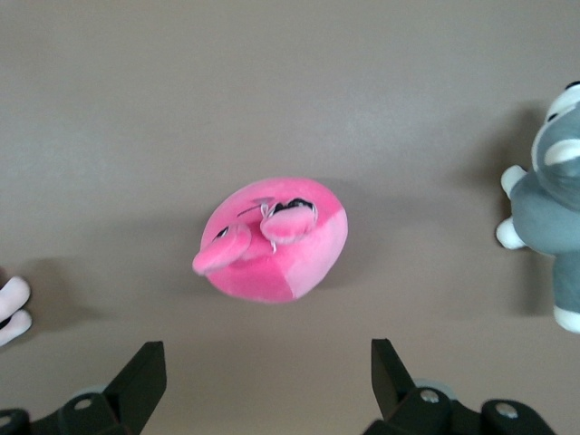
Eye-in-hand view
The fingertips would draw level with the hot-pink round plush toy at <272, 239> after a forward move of 6.4 inches.
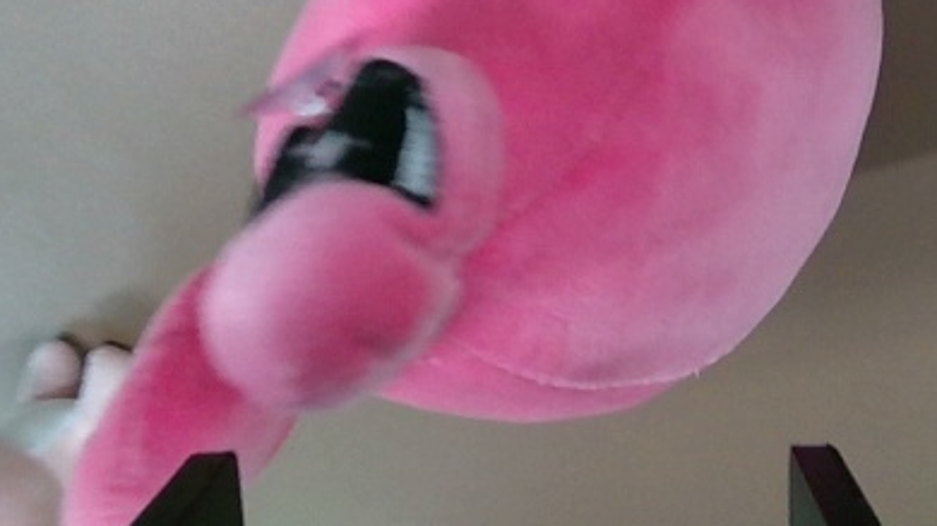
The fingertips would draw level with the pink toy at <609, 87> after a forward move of 0.7 inches.
